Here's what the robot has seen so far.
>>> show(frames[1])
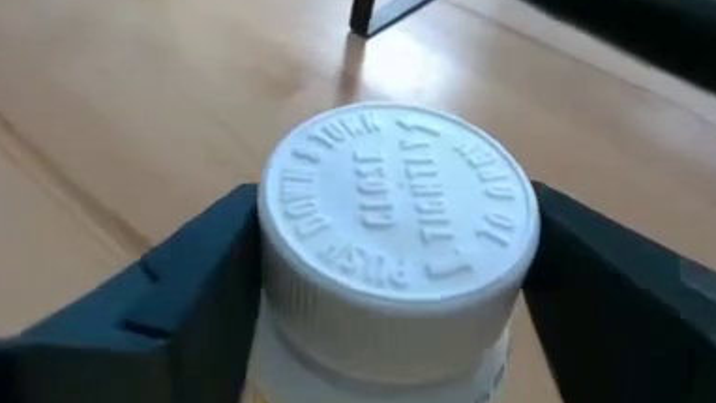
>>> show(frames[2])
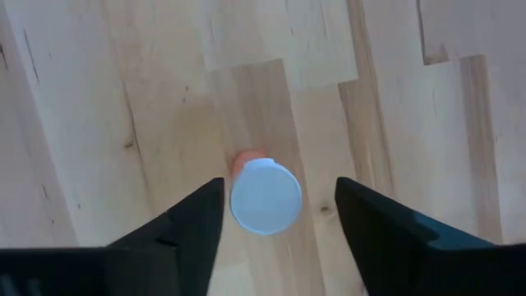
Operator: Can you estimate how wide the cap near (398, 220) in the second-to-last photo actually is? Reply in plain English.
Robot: The cap near (398, 220) in the second-to-last photo: about 3.8 centimeters.
